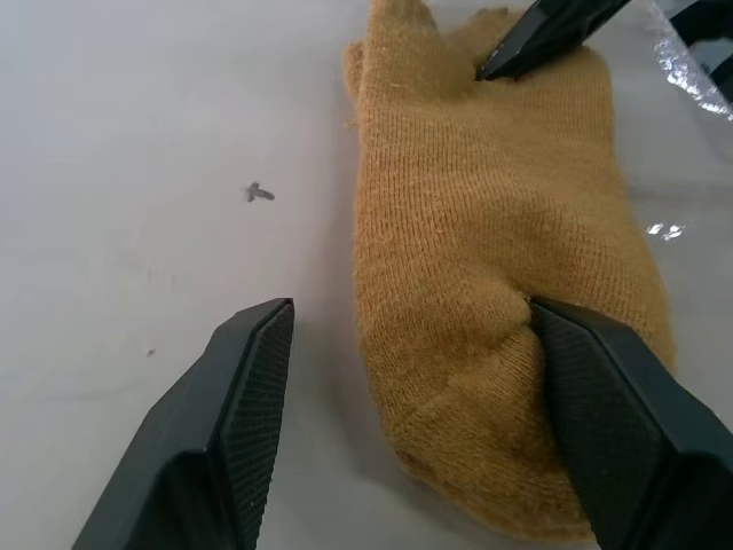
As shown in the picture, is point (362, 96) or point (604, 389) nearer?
point (604, 389)

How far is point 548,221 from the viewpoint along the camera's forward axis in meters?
0.11

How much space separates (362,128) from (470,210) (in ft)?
0.13

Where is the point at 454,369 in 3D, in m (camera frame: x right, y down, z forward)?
(0.017, 0.018, 0.087)

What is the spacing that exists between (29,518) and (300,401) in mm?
49

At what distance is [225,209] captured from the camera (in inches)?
4.71

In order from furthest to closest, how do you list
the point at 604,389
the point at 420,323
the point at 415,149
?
the point at 415,149 > the point at 420,323 > the point at 604,389

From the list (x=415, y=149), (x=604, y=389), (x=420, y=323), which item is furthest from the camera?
(x=415, y=149)

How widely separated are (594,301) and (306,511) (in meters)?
0.07

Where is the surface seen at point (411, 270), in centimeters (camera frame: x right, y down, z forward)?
(1.0, -0.1, 9.6)

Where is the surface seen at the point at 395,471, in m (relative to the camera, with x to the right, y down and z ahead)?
(0.006, 0.036, 0.083)

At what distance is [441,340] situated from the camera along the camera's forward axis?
8.8 cm

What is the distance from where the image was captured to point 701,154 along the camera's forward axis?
15.9 cm

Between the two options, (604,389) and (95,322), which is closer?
(604,389)

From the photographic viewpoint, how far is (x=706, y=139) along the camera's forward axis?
0.17 m

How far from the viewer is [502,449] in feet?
0.27

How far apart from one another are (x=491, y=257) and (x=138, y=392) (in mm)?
79

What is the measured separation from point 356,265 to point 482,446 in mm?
46

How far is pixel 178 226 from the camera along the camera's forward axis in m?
0.12

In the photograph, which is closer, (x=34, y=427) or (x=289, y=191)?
(x=34, y=427)

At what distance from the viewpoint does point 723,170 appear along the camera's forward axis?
0.507ft

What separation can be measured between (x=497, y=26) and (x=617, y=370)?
151 millimetres

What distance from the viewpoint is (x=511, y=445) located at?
0.08 meters
